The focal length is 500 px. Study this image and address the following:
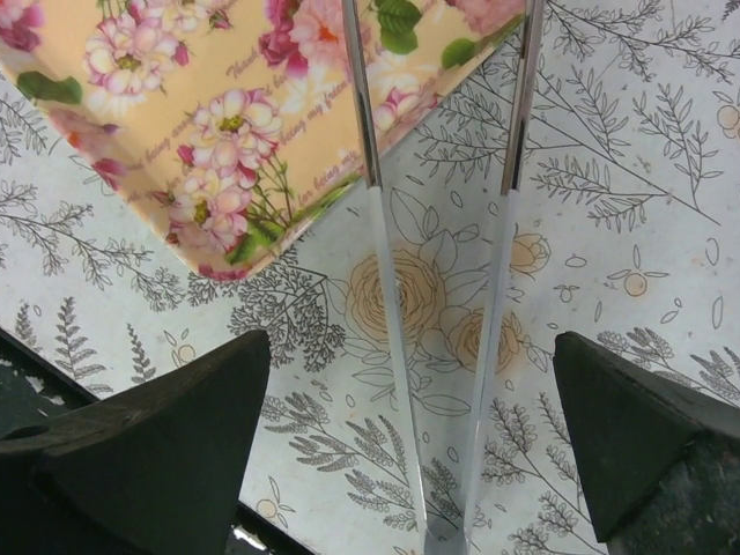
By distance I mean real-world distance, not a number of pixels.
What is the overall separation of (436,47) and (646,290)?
12.9 centimetres

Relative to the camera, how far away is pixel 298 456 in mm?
210

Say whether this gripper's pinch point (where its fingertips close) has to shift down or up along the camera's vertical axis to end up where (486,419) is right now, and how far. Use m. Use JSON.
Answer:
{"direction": "down", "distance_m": 0.038}

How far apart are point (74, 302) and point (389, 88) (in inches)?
6.31

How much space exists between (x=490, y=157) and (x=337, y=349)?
0.10 meters

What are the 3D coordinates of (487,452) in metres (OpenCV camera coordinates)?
(0.048, 0.072, 0.200)

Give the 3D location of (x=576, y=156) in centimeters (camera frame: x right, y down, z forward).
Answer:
(8.4, -4.9, 19.6)

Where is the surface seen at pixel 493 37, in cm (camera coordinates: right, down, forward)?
(4.8, -9.3, 19.0)

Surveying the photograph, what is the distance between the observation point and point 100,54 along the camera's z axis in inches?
8.56

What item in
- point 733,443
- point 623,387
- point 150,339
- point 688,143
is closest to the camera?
point 733,443

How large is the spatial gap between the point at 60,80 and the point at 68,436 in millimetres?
198

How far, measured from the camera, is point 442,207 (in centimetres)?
20.3

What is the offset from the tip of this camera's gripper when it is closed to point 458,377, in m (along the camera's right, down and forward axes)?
(0.024, 0.021, 0.053)

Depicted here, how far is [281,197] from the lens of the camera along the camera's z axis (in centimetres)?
20.8

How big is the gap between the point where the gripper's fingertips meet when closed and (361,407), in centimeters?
6.9

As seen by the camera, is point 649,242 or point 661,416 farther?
point 649,242

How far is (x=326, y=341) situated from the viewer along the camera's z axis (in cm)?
20.9

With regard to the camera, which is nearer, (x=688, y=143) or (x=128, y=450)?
(x=128, y=450)

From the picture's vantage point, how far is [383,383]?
0.674ft

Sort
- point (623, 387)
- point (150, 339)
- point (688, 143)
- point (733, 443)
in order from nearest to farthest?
point (733, 443)
point (623, 387)
point (688, 143)
point (150, 339)

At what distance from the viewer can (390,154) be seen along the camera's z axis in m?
0.20

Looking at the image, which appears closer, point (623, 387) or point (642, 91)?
point (623, 387)

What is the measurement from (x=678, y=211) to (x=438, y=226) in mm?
97

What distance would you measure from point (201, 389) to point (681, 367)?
18.1 cm

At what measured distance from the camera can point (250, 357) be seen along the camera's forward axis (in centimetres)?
13.6

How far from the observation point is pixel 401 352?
0.20 metres

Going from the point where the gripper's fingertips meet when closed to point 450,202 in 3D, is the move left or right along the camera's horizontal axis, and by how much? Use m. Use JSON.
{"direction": "right", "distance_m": 0.020}
